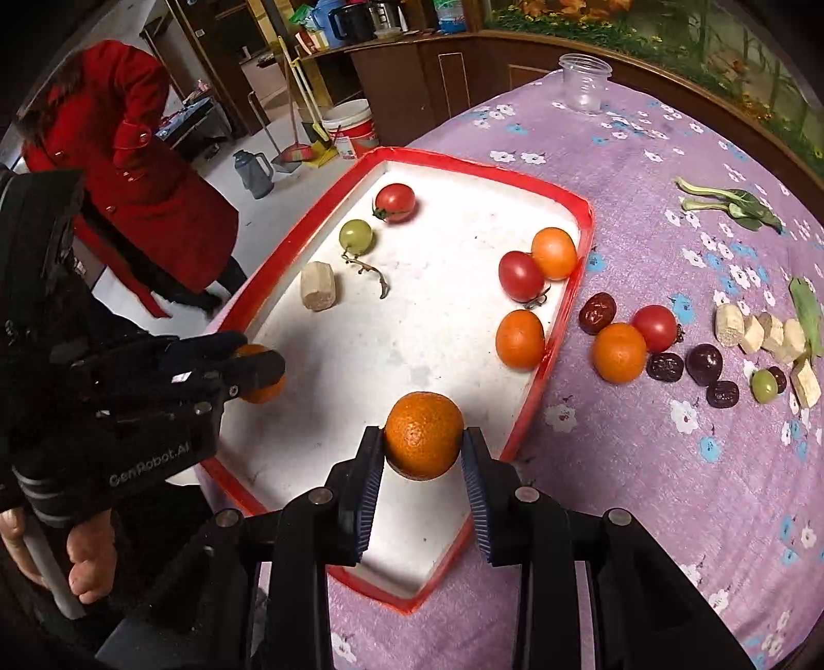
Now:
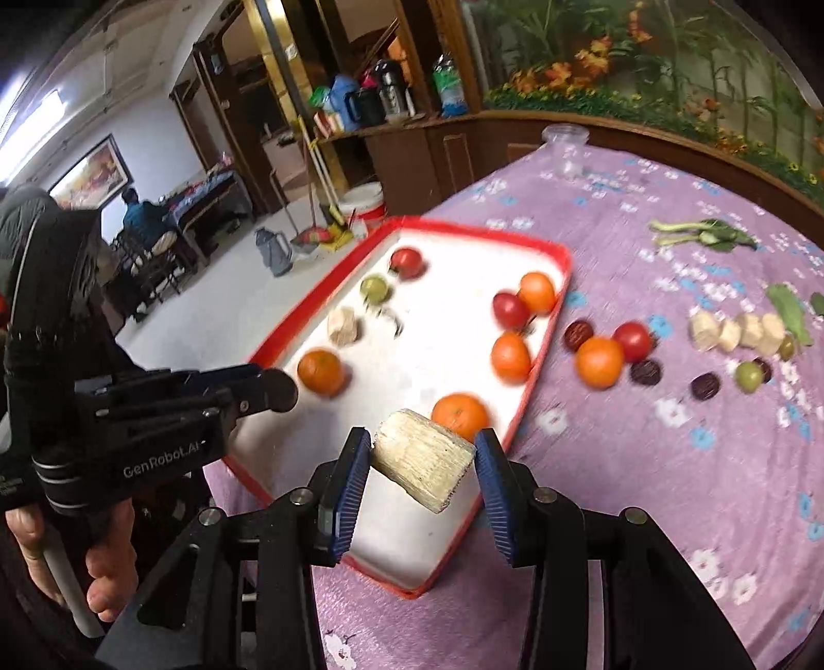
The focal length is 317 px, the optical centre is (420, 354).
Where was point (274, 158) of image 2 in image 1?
[253, 79]
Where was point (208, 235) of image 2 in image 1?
[186, 162]
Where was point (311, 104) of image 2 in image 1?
[293, 23]
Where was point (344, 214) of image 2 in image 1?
[328, 130]
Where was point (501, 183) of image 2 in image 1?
[507, 108]
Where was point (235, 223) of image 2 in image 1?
[213, 148]
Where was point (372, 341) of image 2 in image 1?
[354, 305]
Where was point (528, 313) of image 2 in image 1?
[541, 279]
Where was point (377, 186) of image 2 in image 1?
[364, 102]
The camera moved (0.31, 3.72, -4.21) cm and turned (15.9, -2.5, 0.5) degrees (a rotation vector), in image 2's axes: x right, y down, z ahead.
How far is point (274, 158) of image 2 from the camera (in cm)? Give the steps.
In image 1: (253, 79)
Lens distortion: too large to triangulate
Depth by eye ≈ 353.8 cm
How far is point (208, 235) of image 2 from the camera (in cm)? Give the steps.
In image 1: (186, 162)
Lens distortion: too large to triangulate
Depth by eye ≈ 302.5 cm
